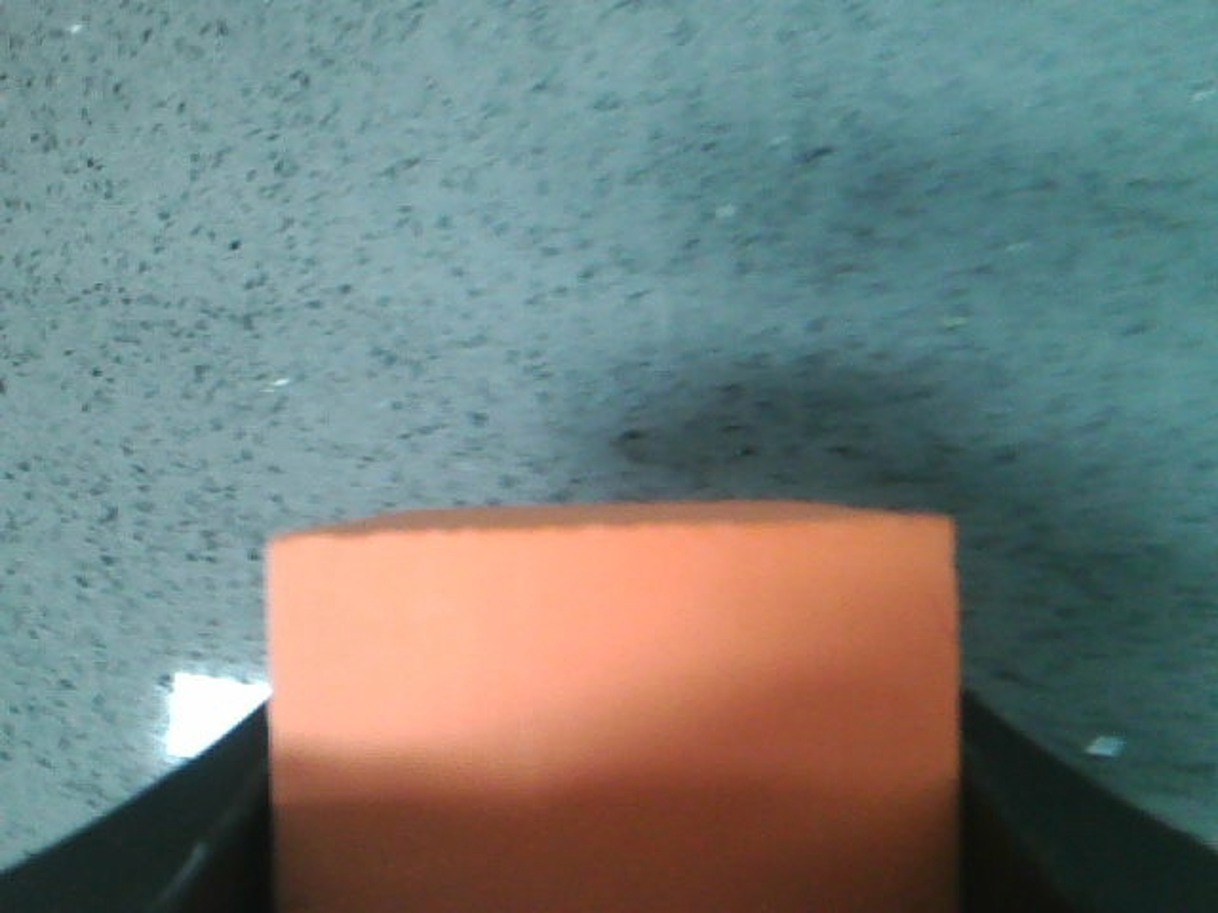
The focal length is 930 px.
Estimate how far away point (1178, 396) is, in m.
0.189
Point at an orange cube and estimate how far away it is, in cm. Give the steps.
Location: (613, 695)
Edges: (269, 707), (958, 707)
Size in pixels = 958 - 269 = 689 px
Actual size ≈ 5.7 cm
Depth = focal length × actual size / size in pixels = 930 × 5.7 / 689 = 7.7 cm
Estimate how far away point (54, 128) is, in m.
0.212
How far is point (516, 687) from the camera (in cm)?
7.6
